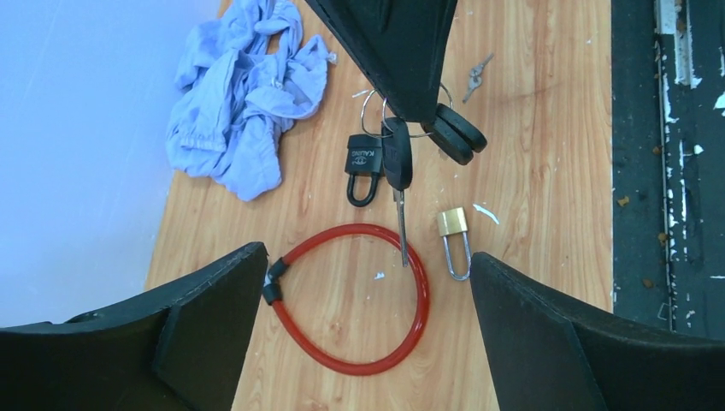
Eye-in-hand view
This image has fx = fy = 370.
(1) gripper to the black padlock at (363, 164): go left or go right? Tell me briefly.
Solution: Easy: left.
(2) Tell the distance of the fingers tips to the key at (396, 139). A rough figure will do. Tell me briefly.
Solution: Around 2 in to the key at (396, 139).
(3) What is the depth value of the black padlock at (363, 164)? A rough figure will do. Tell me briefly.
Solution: The depth is 17 in.
